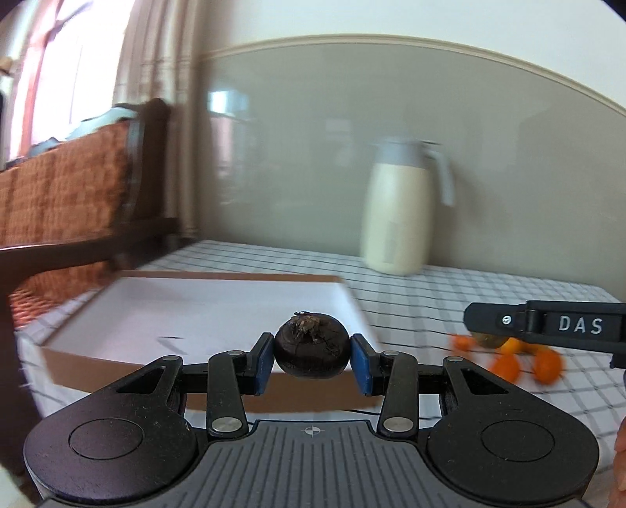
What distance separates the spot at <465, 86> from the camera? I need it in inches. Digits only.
20.7
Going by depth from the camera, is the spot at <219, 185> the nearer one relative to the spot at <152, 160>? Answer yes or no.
no
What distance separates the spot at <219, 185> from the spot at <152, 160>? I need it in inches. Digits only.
7.9
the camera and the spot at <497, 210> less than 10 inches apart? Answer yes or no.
no
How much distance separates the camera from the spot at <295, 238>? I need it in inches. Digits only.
28.8
